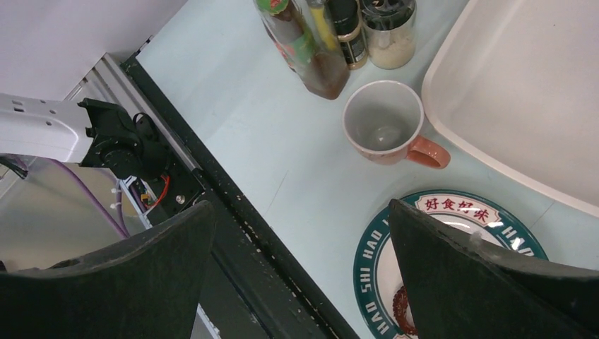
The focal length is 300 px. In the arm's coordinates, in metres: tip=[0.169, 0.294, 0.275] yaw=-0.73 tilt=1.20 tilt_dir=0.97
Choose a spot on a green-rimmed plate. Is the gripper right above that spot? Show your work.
Green-rimmed plate: pixel (456, 207)
Where the gripper would land: (368, 238)
Error right in the image: about 0.103 m
Error up in the image: about 0.032 m
Image right, in the arm's axes = (cos(yaw), sin(yaw)) = (cos(-0.73), sin(-0.73)) = (0.745, -0.667)
Image up, in the arm's axes = (-sin(yaw), cos(yaw)) = (0.667, 0.745)
Move = error right * image right + error up * image up = 0.103 * (0.745, -0.667) + 0.032 * (0.667, 0.745) = (0.098, -0.045) m
Target = tip + move = (0.169, 0.294) + (0.098, -0.045) = (0.267, 0.249) m
Distance to move = sqrt(0.098^2 + (-0.045)^2) = 0.108 m
Lined up (within 0.02 m)? 0.108 >= 0.02, so no
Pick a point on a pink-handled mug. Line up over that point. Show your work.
Pink-handled mug: pixel (383, 112)
Where the gripper would land: (368, 238)
Error right in the image: about 0.034 m
Error up in the image: about 0.145 m
Image right, in the arm's axes = (cos(yaw), sin(yaw)) = (cos(-0.73), sin(-0.73)) = (0.745, -0.667)
Image up, in the arm's axes = (-sin(yaw), cos(yaw)) = (0.667, 0.745)
Move = error right * image right + error up * image up = 0.034 * (0.745, -0.667) + 0.145 * (0.667, 0.745) = (0.122, 0.085) m
Target = tip + move = (0.169, 0.294) + (0.122, 0.085) = (0.291, 0.379) m
Distance to move = sqrt(0.122^2 + 0.085^2) = 0.149 m
Lined up already (within 0.02 m)? 0.149 >= 0.02, so no
